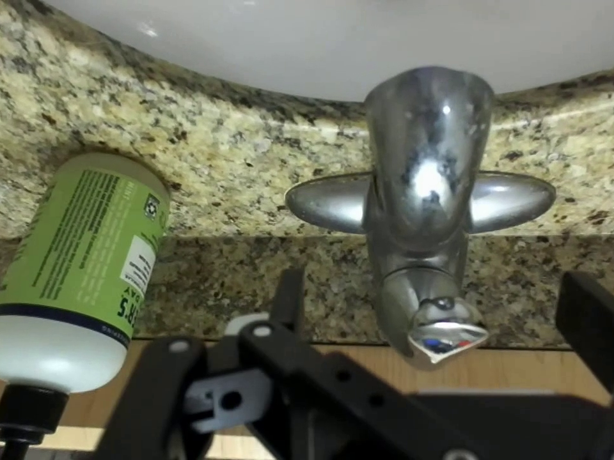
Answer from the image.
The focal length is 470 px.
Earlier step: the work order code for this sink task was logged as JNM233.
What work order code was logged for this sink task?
JNM233
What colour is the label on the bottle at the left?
The label is mostly green.
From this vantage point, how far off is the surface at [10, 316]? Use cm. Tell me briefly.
From the viewpoint of this photo, the surface at [10, 316] is 23.2 cm away.
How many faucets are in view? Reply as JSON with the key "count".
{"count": 1}
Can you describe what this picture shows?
A view from above of a chrome faucet on a speckled granite counter beside a white basin, with a bottle on the left and black gripper parts in the foreground.
